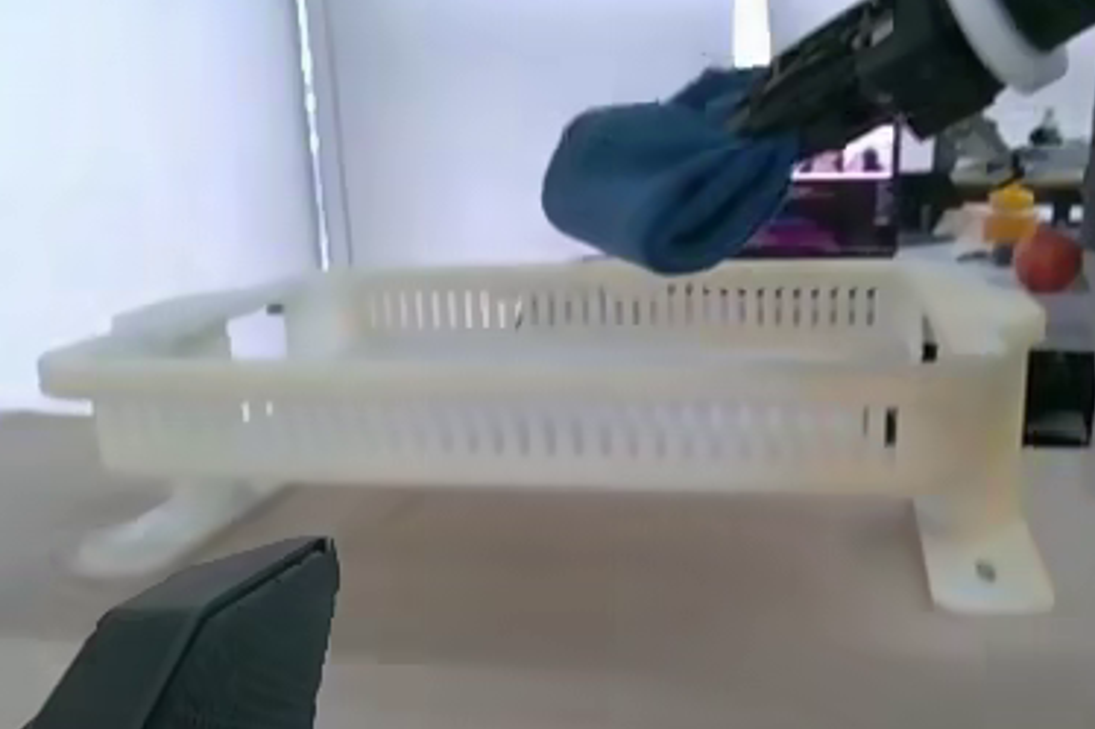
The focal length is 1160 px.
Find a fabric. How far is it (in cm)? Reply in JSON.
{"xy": [654, 182], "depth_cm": 41.5}
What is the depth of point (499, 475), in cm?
38.4
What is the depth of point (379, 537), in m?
0.493
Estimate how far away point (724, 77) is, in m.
0.435
